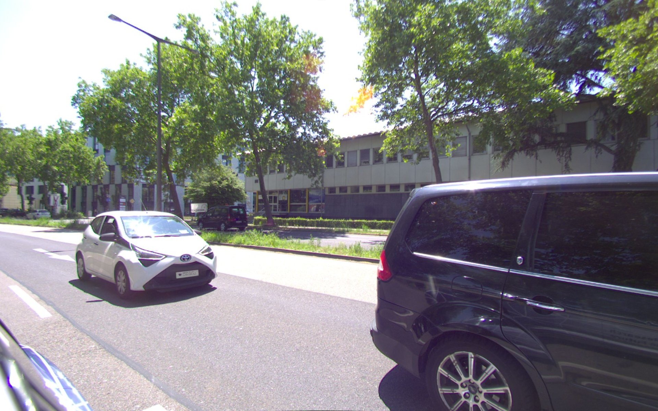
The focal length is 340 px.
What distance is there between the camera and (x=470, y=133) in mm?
26610

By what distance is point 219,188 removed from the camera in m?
48.0

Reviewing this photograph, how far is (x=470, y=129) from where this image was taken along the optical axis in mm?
26616

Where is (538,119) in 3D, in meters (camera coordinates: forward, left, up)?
(15.65, -9.84, 3.79)

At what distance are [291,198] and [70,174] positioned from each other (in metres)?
37.2

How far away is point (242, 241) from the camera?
14.0 m

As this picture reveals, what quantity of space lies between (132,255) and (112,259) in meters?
0.29

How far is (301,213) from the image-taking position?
39.7 meters

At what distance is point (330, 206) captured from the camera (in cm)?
3622

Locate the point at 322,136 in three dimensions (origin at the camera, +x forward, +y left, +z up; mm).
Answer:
(27781, 128, 5359)

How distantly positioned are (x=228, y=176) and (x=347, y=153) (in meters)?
21.5

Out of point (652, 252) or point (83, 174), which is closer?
point (652, 252)

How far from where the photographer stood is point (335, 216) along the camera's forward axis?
117 feet

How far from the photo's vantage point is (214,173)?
40980 millimetres

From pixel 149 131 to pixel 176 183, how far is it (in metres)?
9.58

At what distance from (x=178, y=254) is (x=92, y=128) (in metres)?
32.2

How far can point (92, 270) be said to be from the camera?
6.62 meters

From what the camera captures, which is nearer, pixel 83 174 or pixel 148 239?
pixel 148 239

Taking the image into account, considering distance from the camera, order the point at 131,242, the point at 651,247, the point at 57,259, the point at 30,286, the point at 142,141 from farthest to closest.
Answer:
1. the point at 142,141
2. the point at 57,259
3. the point at 30,286
4. the point at 131,242
5. the point at 651,247

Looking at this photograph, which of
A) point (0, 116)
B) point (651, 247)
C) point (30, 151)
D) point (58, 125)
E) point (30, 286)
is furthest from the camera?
point (58, 125)

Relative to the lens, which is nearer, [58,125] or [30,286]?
[30,286]

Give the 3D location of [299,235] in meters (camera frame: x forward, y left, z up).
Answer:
(22.02, 1.56, -1.93)

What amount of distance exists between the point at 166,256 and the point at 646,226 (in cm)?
635
